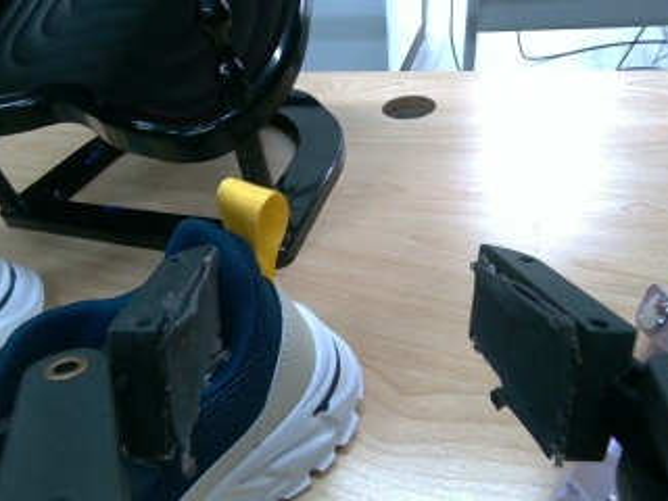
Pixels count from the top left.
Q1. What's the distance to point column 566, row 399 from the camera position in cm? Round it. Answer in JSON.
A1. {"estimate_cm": 7}

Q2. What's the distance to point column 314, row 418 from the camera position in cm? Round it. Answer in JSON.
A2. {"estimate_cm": 18}

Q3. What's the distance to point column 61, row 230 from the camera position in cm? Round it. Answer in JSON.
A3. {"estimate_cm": 34}

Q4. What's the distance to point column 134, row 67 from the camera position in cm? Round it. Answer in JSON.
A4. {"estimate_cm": 26}

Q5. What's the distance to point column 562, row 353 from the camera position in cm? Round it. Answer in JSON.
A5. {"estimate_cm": 7}

